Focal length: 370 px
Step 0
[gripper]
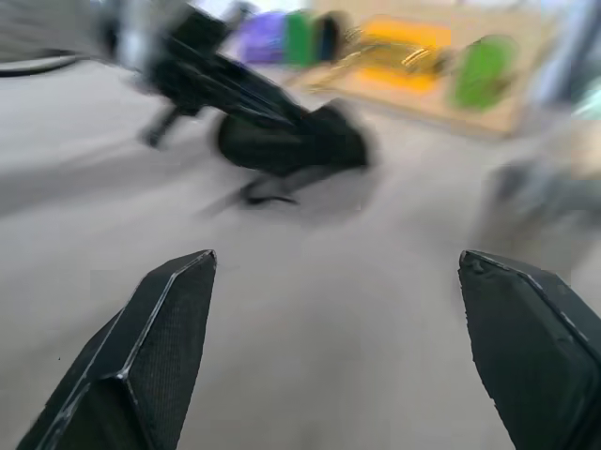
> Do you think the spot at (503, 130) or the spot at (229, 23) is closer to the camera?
Looks like the spot at (229, 23).
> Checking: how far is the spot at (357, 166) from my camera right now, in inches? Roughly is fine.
The depth is 13 inches.
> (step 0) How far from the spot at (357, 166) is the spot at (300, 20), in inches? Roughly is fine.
Around 11 inches.
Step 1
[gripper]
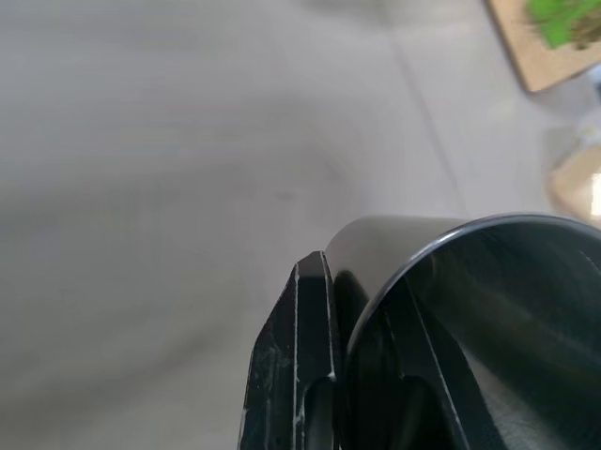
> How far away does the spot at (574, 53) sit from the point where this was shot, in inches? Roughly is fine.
Roughly 12 inches from the viewpoint.
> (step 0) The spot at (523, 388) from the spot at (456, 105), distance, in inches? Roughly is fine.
~17 inches
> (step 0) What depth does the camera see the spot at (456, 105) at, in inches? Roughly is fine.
Approximately 17 inches.
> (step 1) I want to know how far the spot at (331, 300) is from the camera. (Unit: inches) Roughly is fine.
Its depth is about 3 inches.
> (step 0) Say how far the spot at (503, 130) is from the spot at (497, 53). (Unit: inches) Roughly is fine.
I get 4 inches.
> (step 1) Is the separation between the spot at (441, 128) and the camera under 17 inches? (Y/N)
Y
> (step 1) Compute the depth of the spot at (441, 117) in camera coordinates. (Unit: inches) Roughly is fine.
Close to 10 inches.
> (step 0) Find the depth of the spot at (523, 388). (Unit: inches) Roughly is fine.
It's about 3 inches away.
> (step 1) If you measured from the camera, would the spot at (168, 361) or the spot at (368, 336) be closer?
The spot at (368, 336).
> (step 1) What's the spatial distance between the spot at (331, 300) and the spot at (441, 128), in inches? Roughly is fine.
About 8 inches apart.
